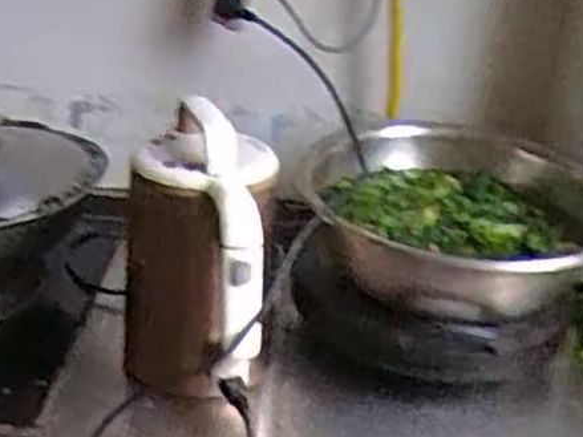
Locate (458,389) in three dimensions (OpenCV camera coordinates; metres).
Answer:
(0.179, 0.185, 0.928)

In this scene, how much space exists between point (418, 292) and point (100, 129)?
0.572m

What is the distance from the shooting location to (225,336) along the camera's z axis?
0.811 m

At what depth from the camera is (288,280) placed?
3.201ft

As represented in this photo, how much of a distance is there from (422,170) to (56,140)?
47.1cm

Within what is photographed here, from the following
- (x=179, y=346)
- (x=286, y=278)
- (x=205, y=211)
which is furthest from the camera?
(x=286, y=278)

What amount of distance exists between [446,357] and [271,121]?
17.34 inches

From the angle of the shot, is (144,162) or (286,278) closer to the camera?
(144,162)

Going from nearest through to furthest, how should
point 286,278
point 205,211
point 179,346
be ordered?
point 205,211 < point 179,346 < point 286,278

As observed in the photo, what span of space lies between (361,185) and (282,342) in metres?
0.215

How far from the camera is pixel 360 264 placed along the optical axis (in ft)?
2.892

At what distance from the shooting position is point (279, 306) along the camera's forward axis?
3.301 ft

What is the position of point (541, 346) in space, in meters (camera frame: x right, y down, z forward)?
(0.268, 0.139, 0.941)

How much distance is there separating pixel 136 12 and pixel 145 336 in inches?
19.77

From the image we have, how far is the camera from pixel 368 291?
90.8cm

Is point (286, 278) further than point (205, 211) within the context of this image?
Yes

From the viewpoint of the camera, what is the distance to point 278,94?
1.132m

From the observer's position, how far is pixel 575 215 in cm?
96.5

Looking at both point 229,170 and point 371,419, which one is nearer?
point 229,170

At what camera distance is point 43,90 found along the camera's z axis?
1.220m

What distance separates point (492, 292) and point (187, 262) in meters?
0.320

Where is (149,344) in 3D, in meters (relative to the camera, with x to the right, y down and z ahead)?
(-0.152, 0.135, 0.892)

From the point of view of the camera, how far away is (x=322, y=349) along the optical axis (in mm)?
990
